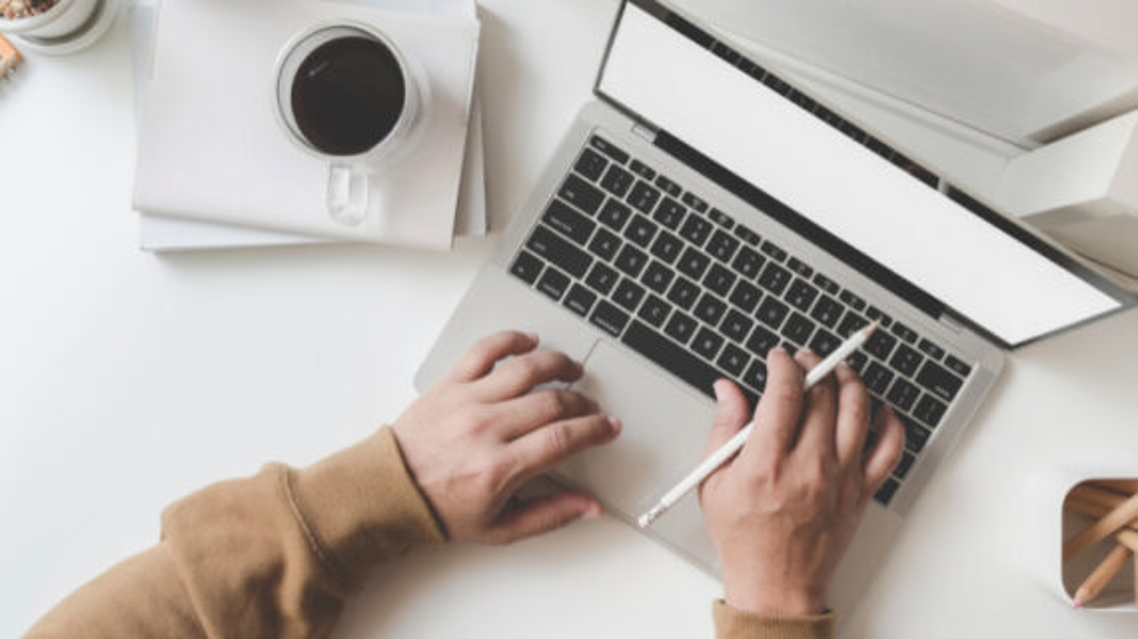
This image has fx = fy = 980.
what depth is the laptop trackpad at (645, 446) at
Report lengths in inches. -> Depth: 23.4 inches.
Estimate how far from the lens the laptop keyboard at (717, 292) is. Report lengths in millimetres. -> I'd estimate 597 millimetres.
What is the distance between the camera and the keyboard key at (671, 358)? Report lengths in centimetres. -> The camera is 59.6 centimetres from the keyboard key at (671, 358).
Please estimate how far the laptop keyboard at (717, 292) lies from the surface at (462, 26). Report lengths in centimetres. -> Roughly 22.3 centimetres in a straight line.
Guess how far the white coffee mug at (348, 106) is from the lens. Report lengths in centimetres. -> 56.7 centimetres or so.
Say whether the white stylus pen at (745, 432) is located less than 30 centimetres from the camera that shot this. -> No
